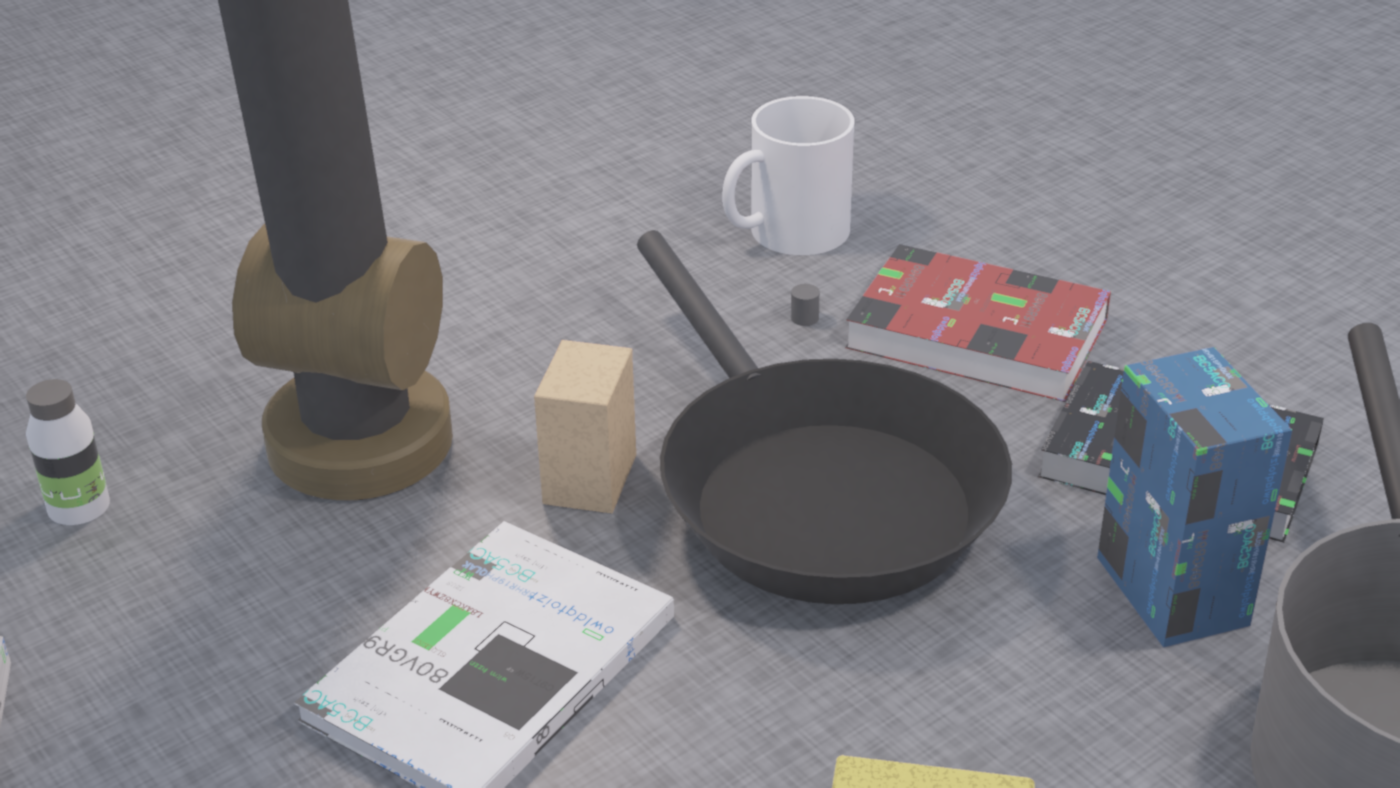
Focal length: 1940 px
line length the book seen at [979, 321] to the box seen at [586, 426] - 0.35 m
est. distance the pan seen at [825, 465] to the bottle seen at [65, 454] - 0.52 m
the book seen at [979, 321] distance from lens - 1.49 m
